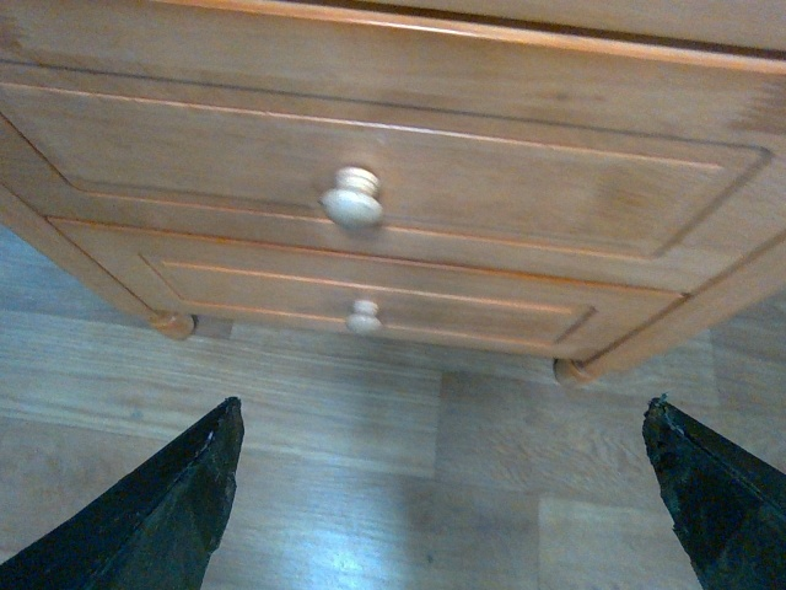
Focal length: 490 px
Is the drawer at (178, 273) positioned less than 0.19 m from the arm's fingertips? Write 1 for yes and 0 for no.
0

Along the approach axis only, how far from the fingertips to the round knob at (350, 205)? Tell me briefly.
About 0.11 m.

Left or right: which way must the jaws travel to line up with the round knob at (350, 205)? Tell me briefly.
Left!

